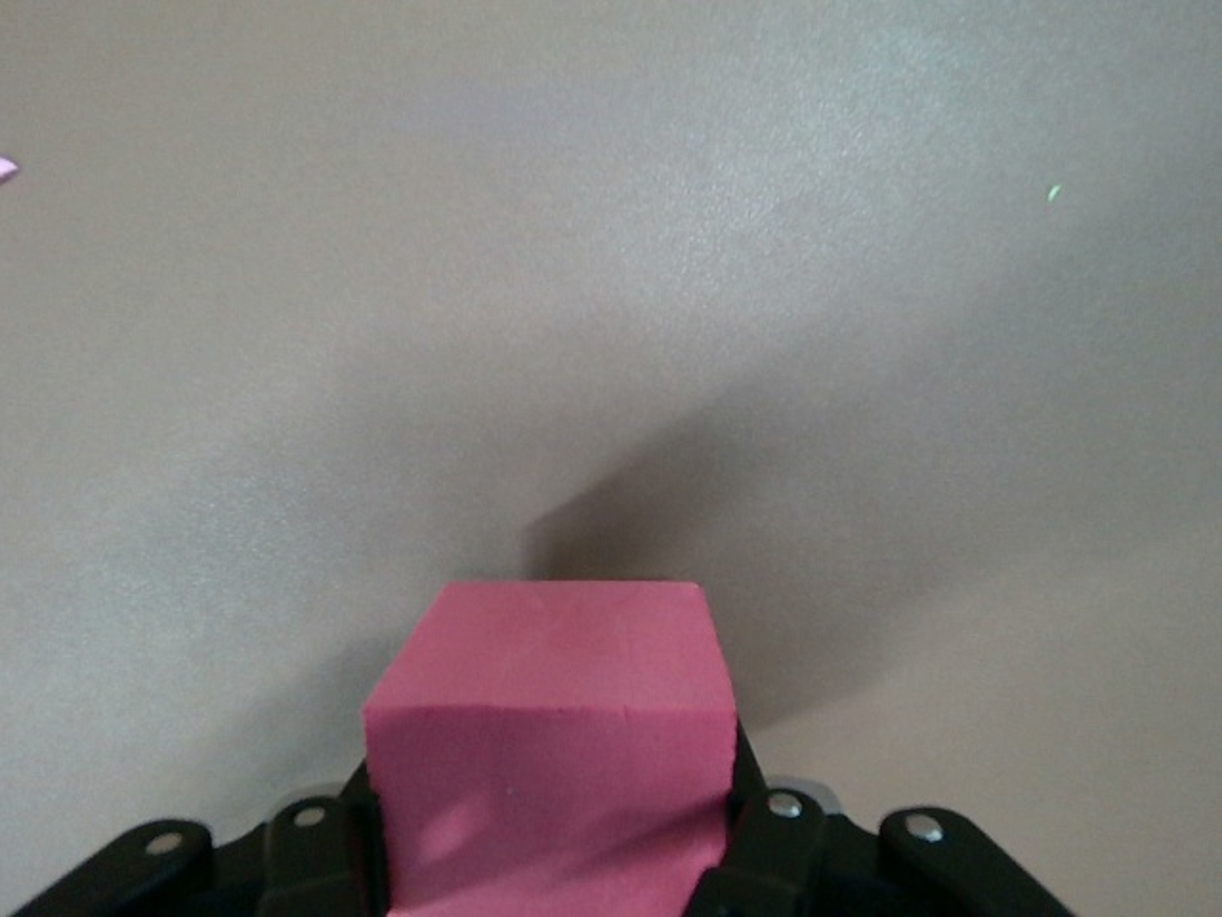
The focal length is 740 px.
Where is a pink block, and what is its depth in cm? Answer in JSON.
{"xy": [548, 721], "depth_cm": 11.3}
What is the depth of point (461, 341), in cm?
18.7
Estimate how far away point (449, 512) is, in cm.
19.5
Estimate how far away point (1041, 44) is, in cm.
16.8
